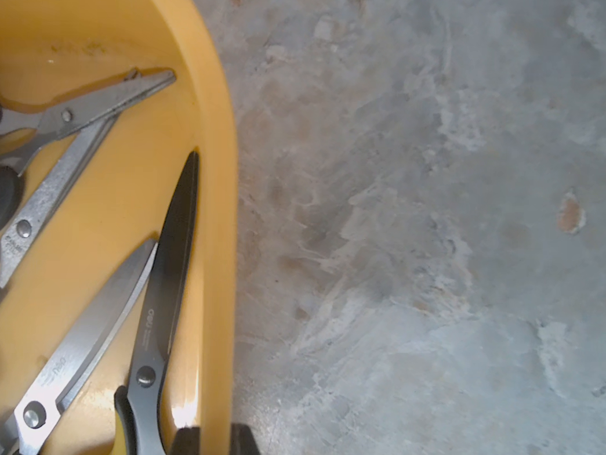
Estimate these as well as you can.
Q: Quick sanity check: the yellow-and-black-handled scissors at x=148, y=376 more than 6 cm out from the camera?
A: Yes.
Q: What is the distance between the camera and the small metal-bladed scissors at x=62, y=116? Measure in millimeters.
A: Approx. 127 mm.
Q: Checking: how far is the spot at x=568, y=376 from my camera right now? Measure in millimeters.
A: Approx. 153 mm.
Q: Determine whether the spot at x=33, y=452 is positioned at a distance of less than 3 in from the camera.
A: No.
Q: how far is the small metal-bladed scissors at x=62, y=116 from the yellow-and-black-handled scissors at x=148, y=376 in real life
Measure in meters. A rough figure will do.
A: Approx. 0.09 m.
